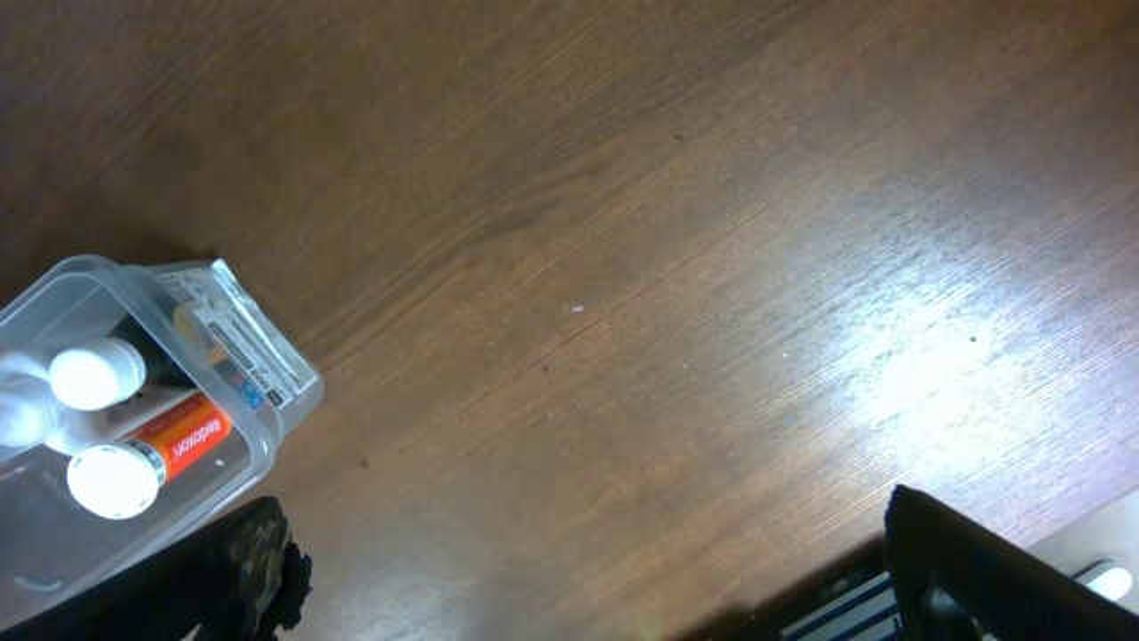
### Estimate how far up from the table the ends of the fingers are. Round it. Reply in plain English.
I'd estimate 27 cm.

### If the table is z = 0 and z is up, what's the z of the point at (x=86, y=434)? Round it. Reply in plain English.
It's 10 cm up.

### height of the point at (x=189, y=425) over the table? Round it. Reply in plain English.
It's 10 cm up.

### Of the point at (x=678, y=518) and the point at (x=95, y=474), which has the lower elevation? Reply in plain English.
It's the point at (x=678, y=518).

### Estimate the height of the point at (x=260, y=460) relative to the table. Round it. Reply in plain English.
Its height is 10 cm.

